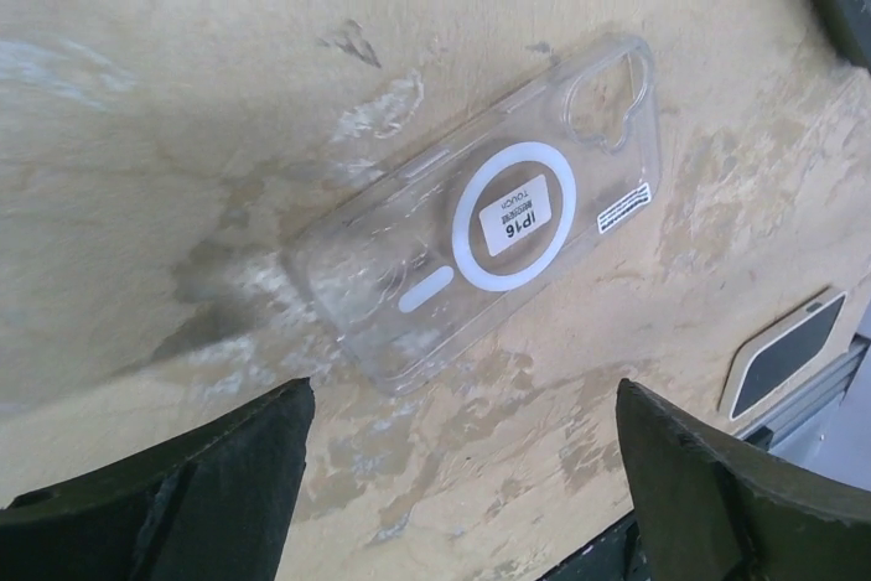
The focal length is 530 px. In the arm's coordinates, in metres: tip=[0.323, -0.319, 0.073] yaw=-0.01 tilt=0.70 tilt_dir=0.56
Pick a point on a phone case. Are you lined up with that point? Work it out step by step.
Phone case: at (486, 217)
Spot straight below the gripper: (379, 311)
Error right in the picture: about 0.041 m
Error up in the picture: about 0.027 m
Picture right, in the arm's axes = (cos(yaw), sin(yaw)) = (cos(-0.01), sin(-0.01)) = (1.000, -0.010)
Picture up, in the arm's axes = (-sin(yaw), cos(yaw)) = (0.010, 1.000)
Move = error right * picture right + error up * picture up = 0.041 * (1.000, -0.010) + 0.027 * (0.010, 1.000) = (0.041, 0.027) m
Goal = tip + move = (0.323, -0.319) + (0.041, 0.027) = (0.364, -0.292) m
Distance to move = sqrt(0.041^2 + 0.027^2) = 0.049 m
Lined up (within 0.02 m)? 0.049 >= 0.02, so no
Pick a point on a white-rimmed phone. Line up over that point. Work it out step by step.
White-rimmed phone: at (783, 354)
Spot straight below the gripper: (379, 311)
Error right in the picture: about 0.346 m
Error up in the picture: about -0.149 m
Picture right, in the arm's axes = (cos(yaw), sin(yaw)) = (cos(-0.01), sin(-0.01)) = (1.000, -0.010)
Picture up, in the arm's axes = (-sin(yaw), cos(yaw)) = (0.010, 1.000)
Move = error right * picture right + error up * picture up = 0.346 * (1.000, -0.010) + (-0.149) * (0.010, 1.000) = (0.345, -0.152) m
Goal = tip + move = (0.323, -0.319) + (0.345, -0.152) = (0.668, -0.471) m
Distance to move = sqrt(0.345^2 + (-0.152)^2) = 0.377 m
Lined up already (within 0.02 m)? 0.377 >= 0.02, so no
